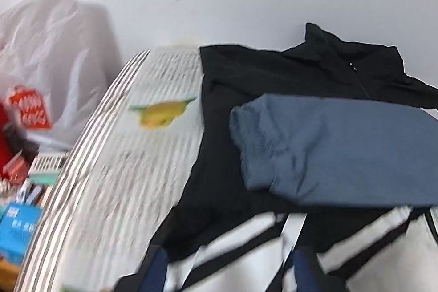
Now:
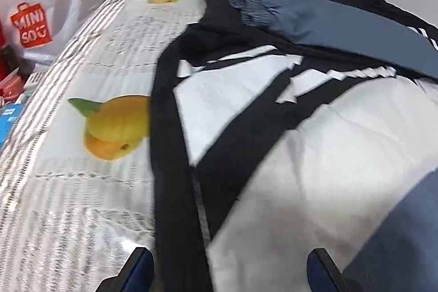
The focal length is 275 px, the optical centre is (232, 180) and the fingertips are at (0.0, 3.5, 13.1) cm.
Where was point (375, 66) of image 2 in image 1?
[387, 210]
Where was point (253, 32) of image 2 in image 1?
[249, 200]
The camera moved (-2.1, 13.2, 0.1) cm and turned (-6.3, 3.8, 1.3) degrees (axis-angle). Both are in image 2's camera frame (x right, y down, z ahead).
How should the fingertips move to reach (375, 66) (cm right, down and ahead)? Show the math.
Match in image 1: (387, 210)
Lens distortion: too large to triangulate
Depth by eye ≈ 25.9 cm
Right of the camera ≈ 16.1 cm
Down from the camera ≈ -12.9 cm
From the fingertips = (right, down, depth) - fingertips = (16.1, -12.9, 25.9) - (0.0, 3.5, 13.1) = (16.1, -16.4, 12.8) cm
Between the fingers? no
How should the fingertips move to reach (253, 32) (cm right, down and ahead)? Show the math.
Match in image 1: (249, 200)
Lens distortion: too large to triangulate
Depth by eye ≈ 23.1 cm
Right of the camera ≈ 1.9 cm
Down from the camera ≈ -14.0 cm
From the fingertips = (right, down, depth) - fingertips = (1.9, -14.0, 23.1) - (0.0, 3.5, 13.1) = (1.9, -17.5, 10.0) cm
Between the fingers? no
